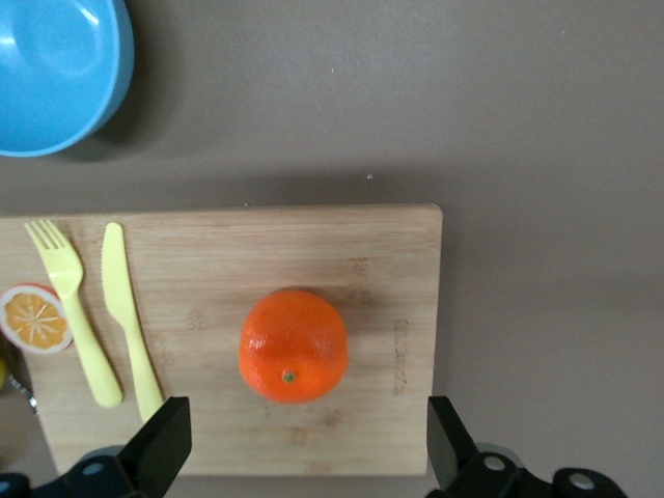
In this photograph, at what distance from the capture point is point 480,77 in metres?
0.26

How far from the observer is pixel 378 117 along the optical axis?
0.27 metres

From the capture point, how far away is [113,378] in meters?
0.32

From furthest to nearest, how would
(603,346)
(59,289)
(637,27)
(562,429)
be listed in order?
1. (562,429)
2. (603,346)
3. (59,289)
4. (637,27)

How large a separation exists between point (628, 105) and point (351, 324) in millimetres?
237

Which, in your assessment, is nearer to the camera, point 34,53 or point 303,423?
point 34,53

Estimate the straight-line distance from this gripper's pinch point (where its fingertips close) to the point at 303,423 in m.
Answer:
0.19

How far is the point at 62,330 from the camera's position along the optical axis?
0.31 meters

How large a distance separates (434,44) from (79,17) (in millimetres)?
219

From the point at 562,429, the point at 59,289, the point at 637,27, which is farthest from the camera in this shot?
the point at 562,429

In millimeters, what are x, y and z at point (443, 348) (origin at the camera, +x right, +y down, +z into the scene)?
(86, 75, 319)

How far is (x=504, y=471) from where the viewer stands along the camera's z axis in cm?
10.0

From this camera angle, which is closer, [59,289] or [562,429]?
[59,289]

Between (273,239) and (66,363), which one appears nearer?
(273,239)

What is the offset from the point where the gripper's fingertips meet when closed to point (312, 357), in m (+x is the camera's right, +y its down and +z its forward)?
(-0.004, 0.002, 0.084)

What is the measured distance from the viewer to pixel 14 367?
0.34 meters

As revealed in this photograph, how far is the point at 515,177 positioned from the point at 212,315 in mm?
240

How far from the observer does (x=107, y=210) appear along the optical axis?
0.29m

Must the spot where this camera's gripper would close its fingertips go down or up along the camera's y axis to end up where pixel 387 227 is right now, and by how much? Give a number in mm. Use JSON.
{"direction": "up", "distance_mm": 80}

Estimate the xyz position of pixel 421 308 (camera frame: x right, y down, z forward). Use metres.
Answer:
(0.064, 0.041, 0.296)

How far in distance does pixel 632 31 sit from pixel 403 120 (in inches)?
5.82

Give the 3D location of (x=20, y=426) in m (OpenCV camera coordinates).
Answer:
(-0.280, 0.154, 0.356)

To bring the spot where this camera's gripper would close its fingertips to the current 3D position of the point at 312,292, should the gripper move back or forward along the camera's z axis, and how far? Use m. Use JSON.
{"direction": "forward", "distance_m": 0.130}

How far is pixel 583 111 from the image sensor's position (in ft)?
0.86

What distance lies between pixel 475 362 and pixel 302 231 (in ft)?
0.58

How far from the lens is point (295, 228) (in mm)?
279

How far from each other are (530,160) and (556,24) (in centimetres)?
8.3
